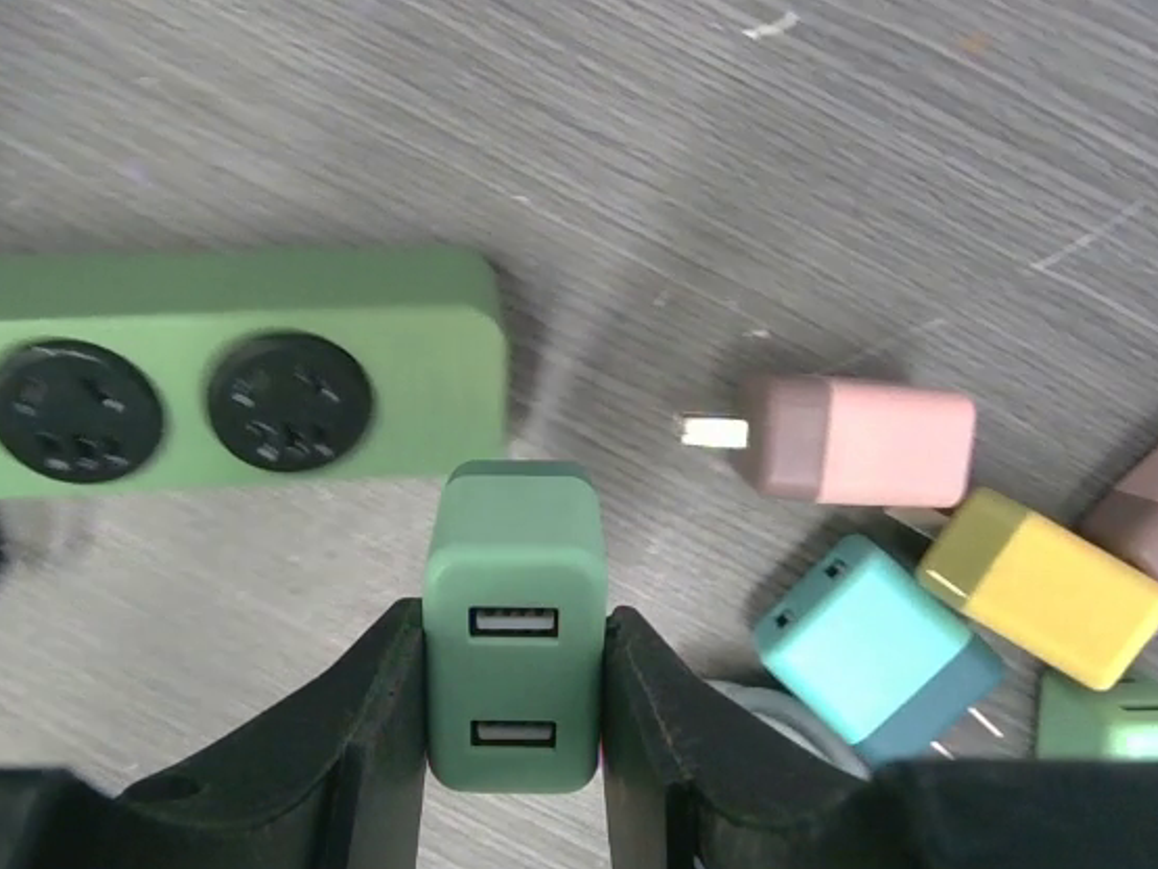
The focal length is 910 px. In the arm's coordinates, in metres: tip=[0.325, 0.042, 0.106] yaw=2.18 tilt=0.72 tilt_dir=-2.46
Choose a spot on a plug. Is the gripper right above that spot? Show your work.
Plug: at (513, 567)
Where the gripper would land: (512, 619)
Offset right in the image ~ 0.002 m
Offset up in the image ~ 0.015 m
Image right, in the arm's axes = (cos(yaw), sin(yaw)) = (cos(2.18), sin(2.18)) = (-0.572, 0.820)
Image up, in the arm's axes = (-sin(yaw), cos(yaw)) = (-0.820, -0.572)
Move = offset right * image right + offset up * image up = 0.002 * (-0.572, 0.820) + 0.015 * (-0.820, -0.572) = (-0.013, -0.007) m
Target = tip + move = (0.325, 0.042) + (-0.013, -0.007) = (0.312, 0.035) m
Distance to move = sqrt((-0.013)**2 + (-0.007)**2) = 0.015 m
Lined up (within 0.02 m)? 0.015 < 0.02, so yes
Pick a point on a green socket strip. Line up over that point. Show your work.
Green socket strip: at (285, 364)
Where the gripper would land: (512, 619)
Offset right in the image ~ -0.048 m
Offset up in the image ~ 0.041 m
Image right, in the arm's axes = (cos(yaw), sin(yaw)) = (cos(2.18), sin(2.18)) = (-0.572, 0.820)
Image up, in the arm's axes = (-sin(yaw), cos(yaw)) = (-0.820, -0.572)
Move = offset right * image right + offset up * image up = -0.048 * (-0.572, 0.820) + 0.041 * (-0.820, -0.572) = (-0.006, -0.063) m
Target = tip + move = (0.325, 0.042) + (-0.006, -0.063) = (0.319, -0.021) m
Distance to move = sqrt((-0.006)**2 + (-0.063)**2) = 0.063 m
Lined up already (within 0.02 m)? 0.063 >= 0.02, so no
